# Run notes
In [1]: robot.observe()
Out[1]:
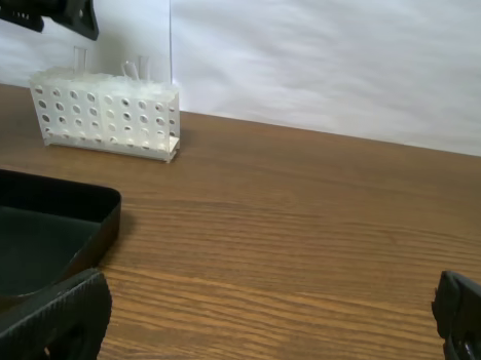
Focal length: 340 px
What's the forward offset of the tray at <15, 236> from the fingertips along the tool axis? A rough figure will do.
About 181 millimetres.
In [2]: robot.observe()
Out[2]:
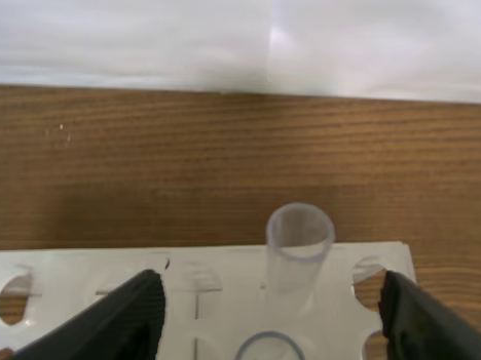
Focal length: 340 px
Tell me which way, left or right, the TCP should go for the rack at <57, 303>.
Left.
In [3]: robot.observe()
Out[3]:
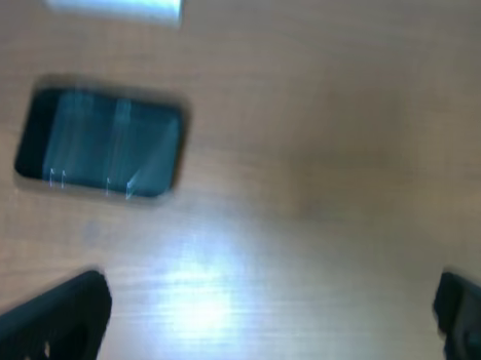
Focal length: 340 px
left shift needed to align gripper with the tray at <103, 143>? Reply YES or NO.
YES.
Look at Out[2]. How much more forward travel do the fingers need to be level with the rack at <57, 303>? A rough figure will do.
About 63 millimetres.
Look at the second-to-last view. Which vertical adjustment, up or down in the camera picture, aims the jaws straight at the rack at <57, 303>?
Down.
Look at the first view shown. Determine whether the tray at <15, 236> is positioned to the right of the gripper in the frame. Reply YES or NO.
NO.
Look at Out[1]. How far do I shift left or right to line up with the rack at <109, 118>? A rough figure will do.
222 millimetres left.
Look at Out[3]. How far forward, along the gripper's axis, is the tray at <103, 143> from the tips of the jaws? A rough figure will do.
About 341 millimetres.
